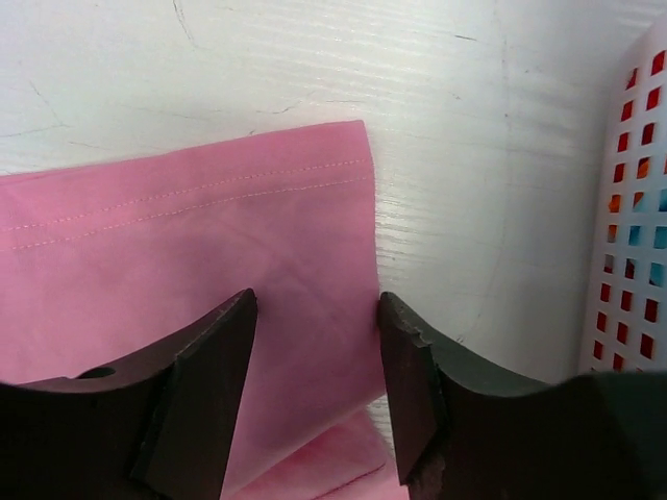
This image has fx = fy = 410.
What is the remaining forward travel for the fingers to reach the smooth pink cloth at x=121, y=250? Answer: 1.0 cm.
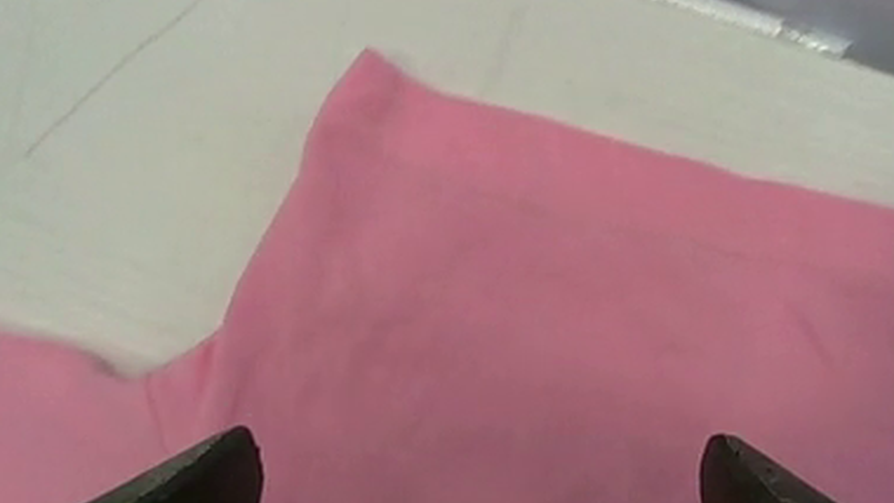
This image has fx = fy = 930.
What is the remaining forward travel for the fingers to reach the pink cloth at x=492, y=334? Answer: 6.8 cm.
